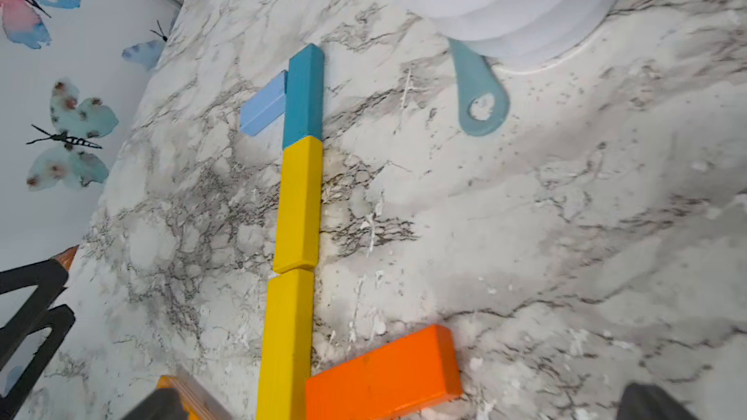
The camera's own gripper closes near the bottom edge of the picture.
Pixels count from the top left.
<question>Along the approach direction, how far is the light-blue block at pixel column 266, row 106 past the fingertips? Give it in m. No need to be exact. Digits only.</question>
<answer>0.31</answer>
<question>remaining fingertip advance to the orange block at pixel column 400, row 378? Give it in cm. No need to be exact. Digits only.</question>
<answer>9</answer>
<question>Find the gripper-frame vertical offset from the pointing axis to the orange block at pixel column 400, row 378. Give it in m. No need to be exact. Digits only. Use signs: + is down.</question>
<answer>0.10</answer>
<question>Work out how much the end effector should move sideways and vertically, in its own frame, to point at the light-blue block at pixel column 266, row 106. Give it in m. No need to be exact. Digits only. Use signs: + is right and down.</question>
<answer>[-0.11, 0.06]</answer>
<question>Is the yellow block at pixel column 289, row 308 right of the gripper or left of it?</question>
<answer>left</answer>
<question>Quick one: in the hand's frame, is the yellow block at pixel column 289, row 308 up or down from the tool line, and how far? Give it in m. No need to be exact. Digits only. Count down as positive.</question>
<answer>0.12</answer>
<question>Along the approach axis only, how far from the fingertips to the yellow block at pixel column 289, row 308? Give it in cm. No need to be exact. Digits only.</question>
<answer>15</answer>
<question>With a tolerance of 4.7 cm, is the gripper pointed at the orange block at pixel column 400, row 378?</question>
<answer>No</answer>
